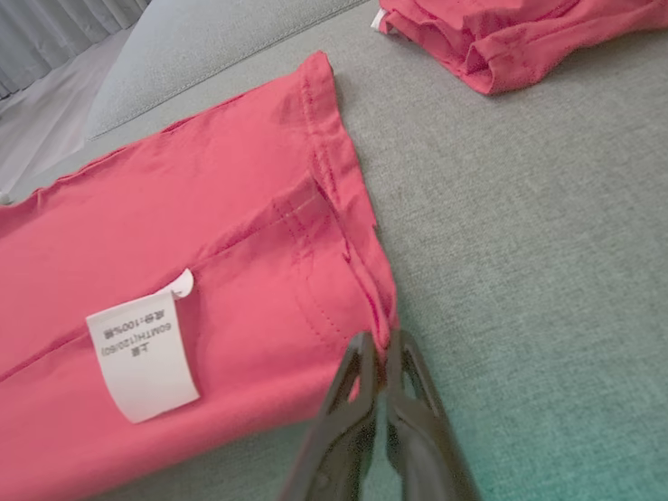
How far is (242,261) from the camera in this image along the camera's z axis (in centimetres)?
16.8

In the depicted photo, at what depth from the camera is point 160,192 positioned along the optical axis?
238mm

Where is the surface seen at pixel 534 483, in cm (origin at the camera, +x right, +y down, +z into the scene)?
(4.8, 5.6, 9.7)

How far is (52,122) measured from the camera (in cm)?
232.9

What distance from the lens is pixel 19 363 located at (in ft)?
0.581

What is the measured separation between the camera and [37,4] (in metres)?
3.284

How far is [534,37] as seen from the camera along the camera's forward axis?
0.601 ft

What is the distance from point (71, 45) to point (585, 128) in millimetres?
4061

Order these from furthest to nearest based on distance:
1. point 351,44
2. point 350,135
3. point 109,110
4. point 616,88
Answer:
point 109,110
point 351,44
point 350,135
point 616,88

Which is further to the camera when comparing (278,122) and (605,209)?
(278,122)

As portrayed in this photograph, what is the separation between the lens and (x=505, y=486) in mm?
99

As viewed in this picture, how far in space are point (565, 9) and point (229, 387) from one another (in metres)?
0.197

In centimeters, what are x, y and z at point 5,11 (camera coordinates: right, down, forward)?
(-217.9, -158.3, 328.0)

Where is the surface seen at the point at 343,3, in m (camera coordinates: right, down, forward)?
(0.012, -0.274, 0.531)

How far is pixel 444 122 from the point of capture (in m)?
0.194

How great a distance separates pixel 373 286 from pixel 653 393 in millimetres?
78

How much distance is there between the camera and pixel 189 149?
257 millimetres

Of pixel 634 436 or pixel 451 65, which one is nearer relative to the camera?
pixel 634 436

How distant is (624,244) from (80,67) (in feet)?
11.609

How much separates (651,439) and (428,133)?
0.142 m

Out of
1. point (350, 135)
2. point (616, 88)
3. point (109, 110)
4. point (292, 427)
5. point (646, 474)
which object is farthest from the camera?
point (109, 110)

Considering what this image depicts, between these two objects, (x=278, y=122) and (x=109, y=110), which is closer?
(x=278, y=122)

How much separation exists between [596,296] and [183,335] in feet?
0.411
